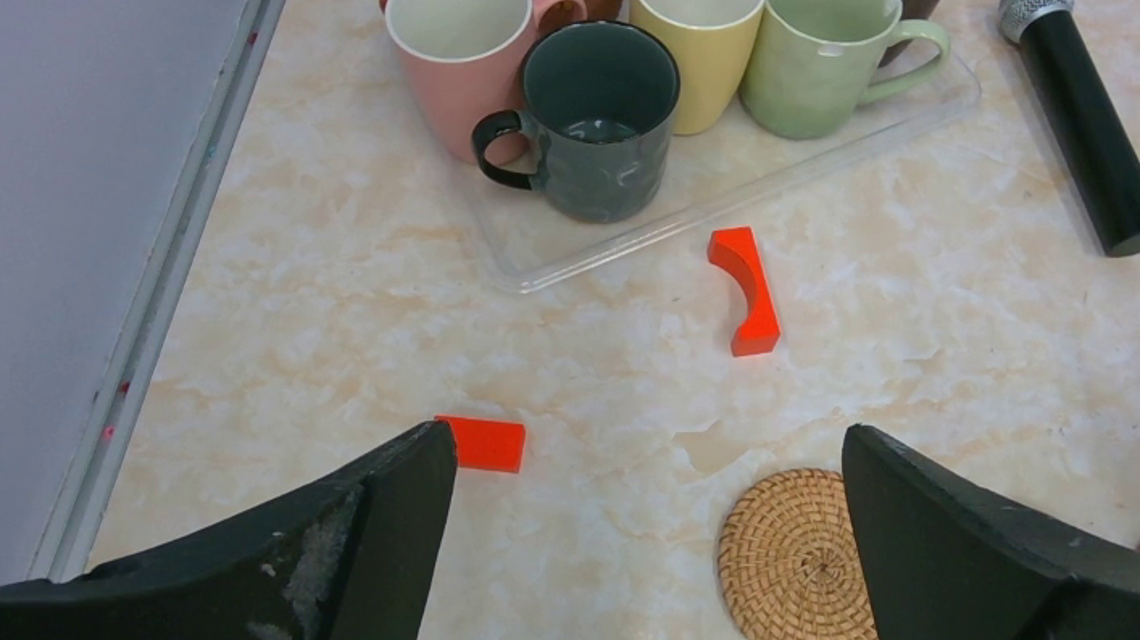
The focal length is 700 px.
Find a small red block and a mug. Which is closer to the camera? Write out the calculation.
Small red block: pixel (487, 437), depth ~ 38.1 cm
Mug: pixel (600, 74), depth ~ 43.1 cm
Compare the depths: 38.1 < 43.1
Closer to the camera: small red block
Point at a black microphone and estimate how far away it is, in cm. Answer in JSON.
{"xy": [1037, 26], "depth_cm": 50.6}
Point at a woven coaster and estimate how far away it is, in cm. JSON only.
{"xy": [790, 579], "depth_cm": 36.5}
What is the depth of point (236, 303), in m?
0.421
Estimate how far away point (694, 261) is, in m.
0.448
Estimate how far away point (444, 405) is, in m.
0.401
